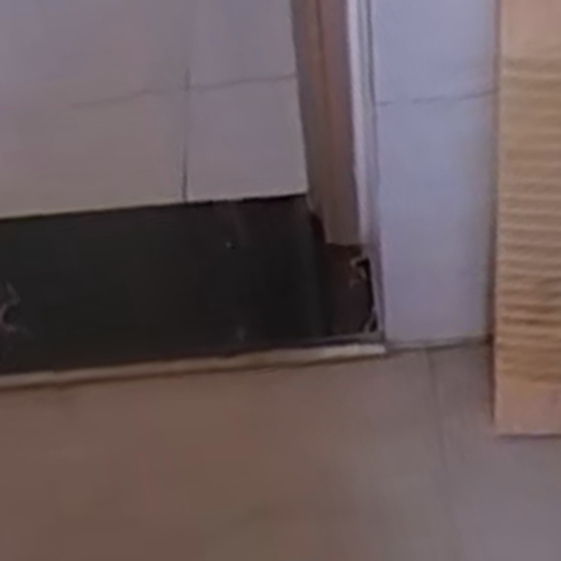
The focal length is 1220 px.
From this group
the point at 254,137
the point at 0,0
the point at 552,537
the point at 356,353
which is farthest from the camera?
the point at 0,0

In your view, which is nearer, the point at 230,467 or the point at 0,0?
the point at 230,467

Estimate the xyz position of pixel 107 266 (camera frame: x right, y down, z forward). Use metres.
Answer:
(-0.155, -0.012, 1.092)

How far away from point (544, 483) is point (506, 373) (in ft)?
0.29

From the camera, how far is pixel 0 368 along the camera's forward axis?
1.00 m

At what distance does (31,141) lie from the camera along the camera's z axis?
1.23m

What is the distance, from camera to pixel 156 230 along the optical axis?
1.11m

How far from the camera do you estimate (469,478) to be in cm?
91.2

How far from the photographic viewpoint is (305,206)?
1.09 metres

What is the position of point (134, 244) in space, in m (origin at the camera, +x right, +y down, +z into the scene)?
(-0.131, -0.032, 1.095)

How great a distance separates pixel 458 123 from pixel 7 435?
42.0 cm

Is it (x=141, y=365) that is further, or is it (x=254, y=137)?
(x=254, y=137)

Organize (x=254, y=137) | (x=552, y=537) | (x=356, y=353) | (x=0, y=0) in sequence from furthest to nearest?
(x=0, y=0) > (x=254, y=137) > (x=356, y=353) > (x=552, y=537)

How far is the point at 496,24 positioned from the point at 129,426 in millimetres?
421

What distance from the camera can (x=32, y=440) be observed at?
0.94 metres

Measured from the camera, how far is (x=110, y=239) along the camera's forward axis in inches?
43.44

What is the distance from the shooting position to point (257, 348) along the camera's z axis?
3.308 ft

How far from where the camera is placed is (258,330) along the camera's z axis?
3.456 feet

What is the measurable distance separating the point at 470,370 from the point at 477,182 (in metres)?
0.16

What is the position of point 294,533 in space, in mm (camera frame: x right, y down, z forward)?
(10, 187, 900)

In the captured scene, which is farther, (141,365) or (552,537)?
(141,365)

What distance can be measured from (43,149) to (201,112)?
165 millimetres

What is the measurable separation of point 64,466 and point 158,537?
0.314 feet
